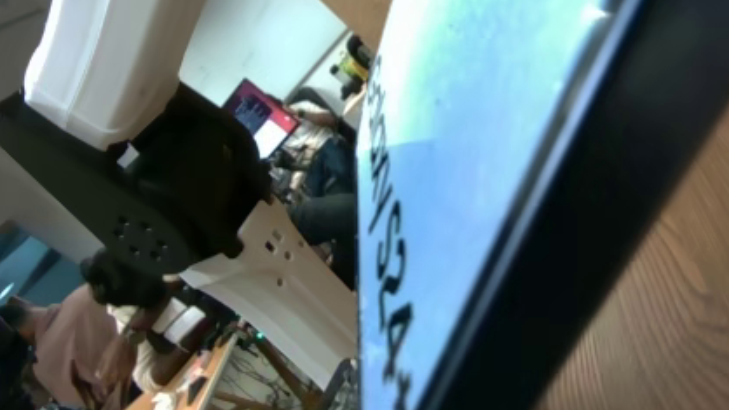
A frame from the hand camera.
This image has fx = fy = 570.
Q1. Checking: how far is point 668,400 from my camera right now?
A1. ~440 millimetres.

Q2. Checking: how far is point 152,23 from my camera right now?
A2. ~258 millimetres.

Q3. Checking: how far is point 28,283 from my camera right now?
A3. ~4906 millimetres.

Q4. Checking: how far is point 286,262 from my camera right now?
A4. ~380 millimetres.

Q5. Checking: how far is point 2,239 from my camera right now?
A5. ~4885 millimetres.

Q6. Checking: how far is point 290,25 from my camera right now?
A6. ~4004 millimetres.

